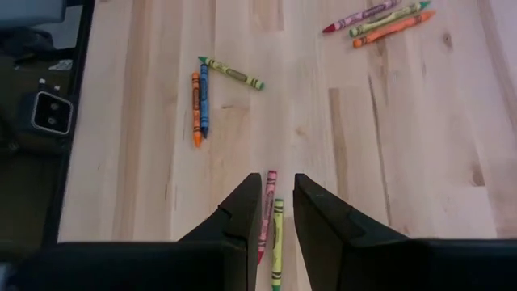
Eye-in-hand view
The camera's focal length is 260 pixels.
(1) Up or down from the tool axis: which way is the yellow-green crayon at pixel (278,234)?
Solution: down
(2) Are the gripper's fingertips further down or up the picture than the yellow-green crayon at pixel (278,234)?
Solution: up
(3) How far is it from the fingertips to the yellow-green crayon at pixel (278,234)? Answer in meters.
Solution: 0.161 meters
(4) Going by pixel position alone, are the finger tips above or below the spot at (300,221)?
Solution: above
